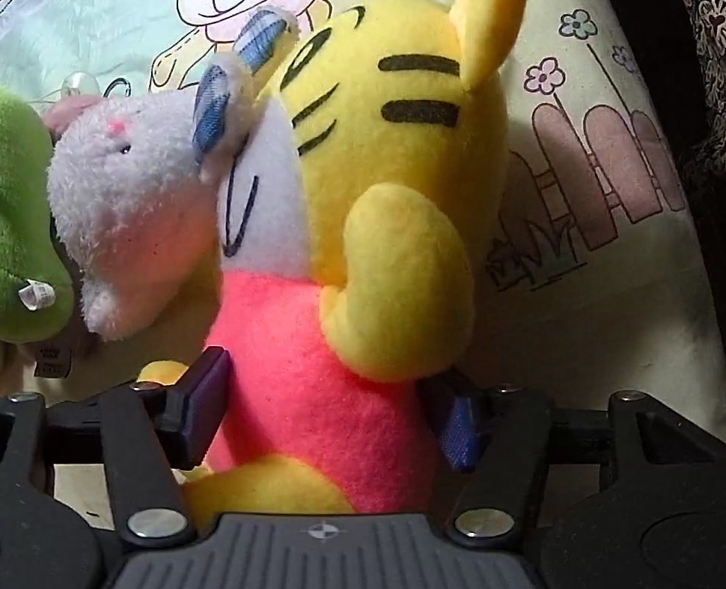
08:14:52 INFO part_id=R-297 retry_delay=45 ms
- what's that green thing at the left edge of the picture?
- it's part of a smooth green plush toy with a small white tag on it.
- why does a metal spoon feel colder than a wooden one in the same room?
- metal conducts heat away from your hand faster than wood does, so it feels colder.
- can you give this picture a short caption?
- a robot gripper closes in on a soft toy lying on a printed sheet.
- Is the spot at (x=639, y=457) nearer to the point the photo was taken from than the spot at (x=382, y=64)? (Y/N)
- Y
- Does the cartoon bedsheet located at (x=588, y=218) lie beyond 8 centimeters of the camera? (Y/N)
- Y
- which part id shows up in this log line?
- the part id is R-297.
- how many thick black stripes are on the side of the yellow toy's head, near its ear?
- two stripes
